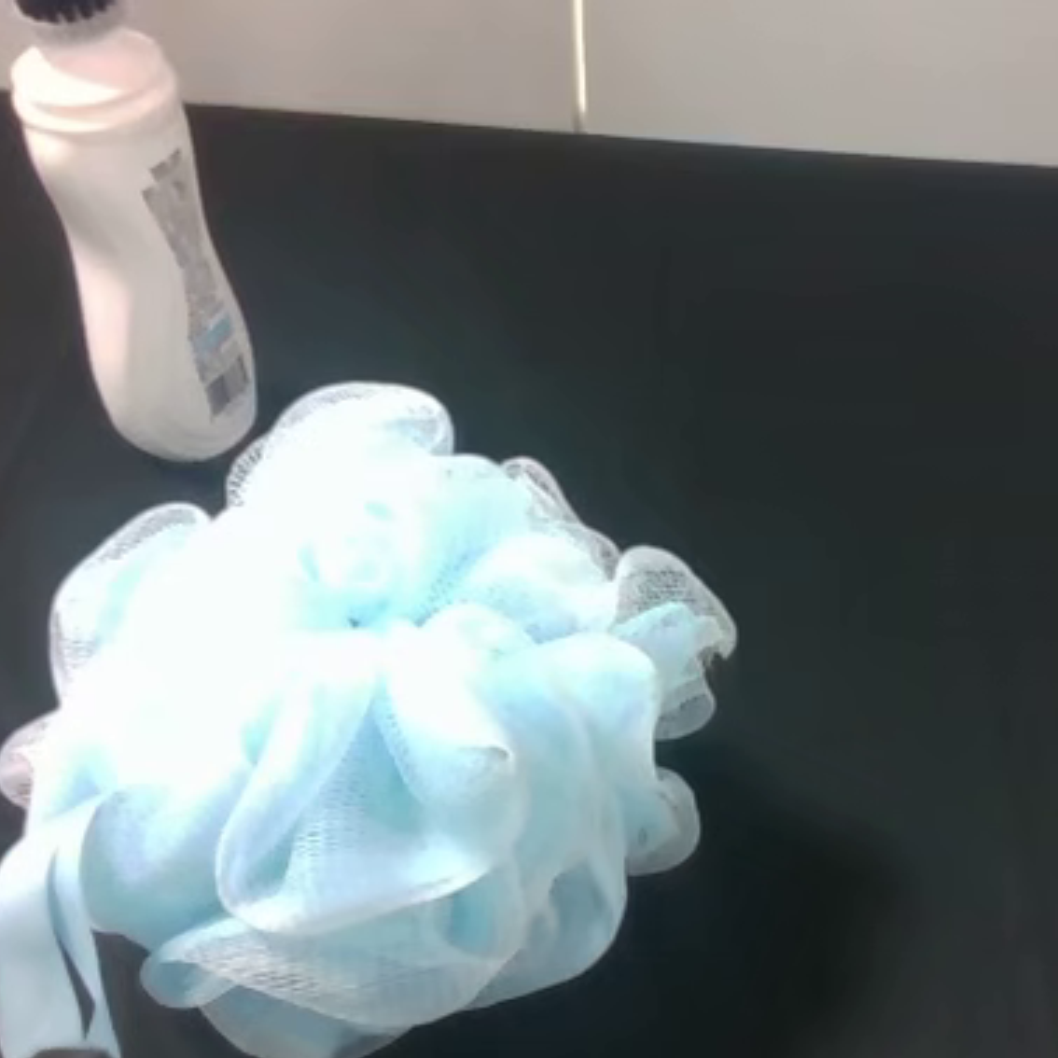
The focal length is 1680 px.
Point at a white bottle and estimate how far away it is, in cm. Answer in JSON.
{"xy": [96, 99], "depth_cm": 42.9}
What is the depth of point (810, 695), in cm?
47.4
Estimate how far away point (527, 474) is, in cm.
38.2
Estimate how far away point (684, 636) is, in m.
0.368
